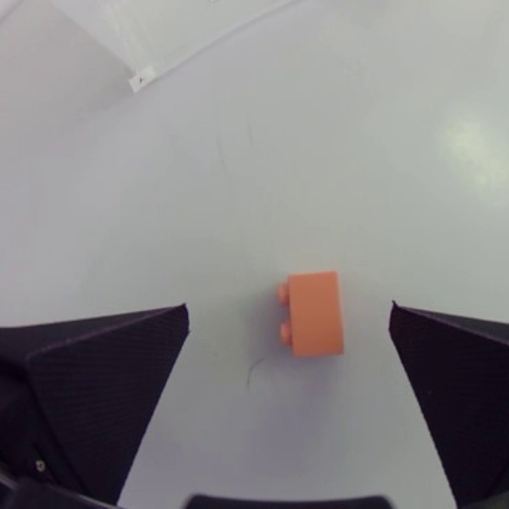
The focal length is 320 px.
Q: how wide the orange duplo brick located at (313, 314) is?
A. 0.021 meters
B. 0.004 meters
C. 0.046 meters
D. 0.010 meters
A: A
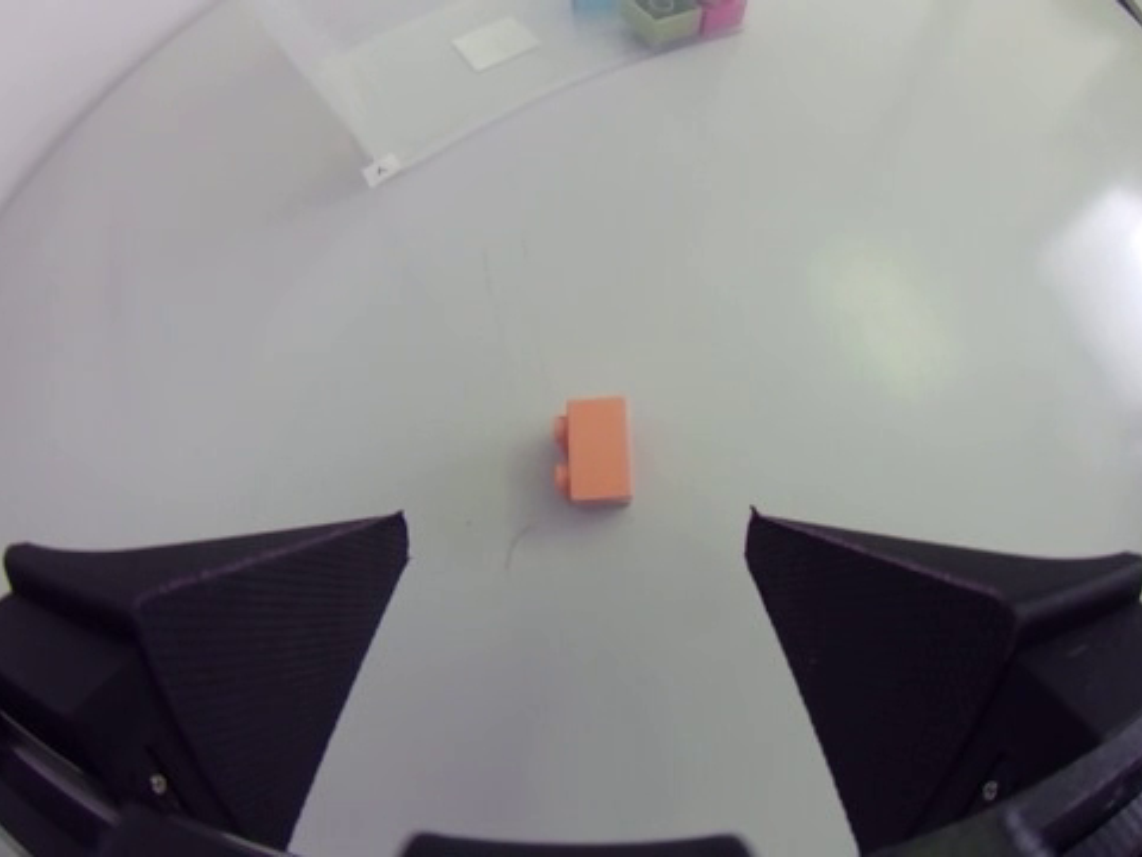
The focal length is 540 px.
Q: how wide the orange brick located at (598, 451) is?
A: 0.021 meters
